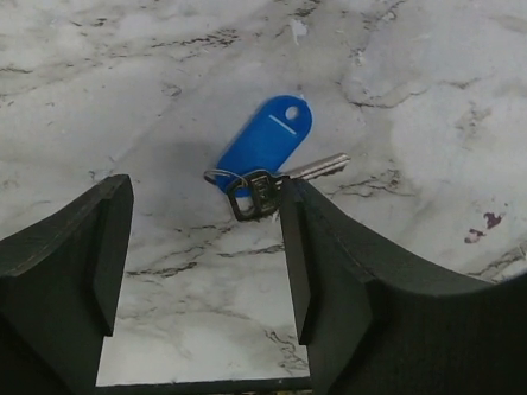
Q1. Is my end effector aligned on the blue tag inside 2 cm?
A1. nope

Q2. how far do the fingers have to go forward to get to the blue tag
Answer in centimeters.
A2. 3.8

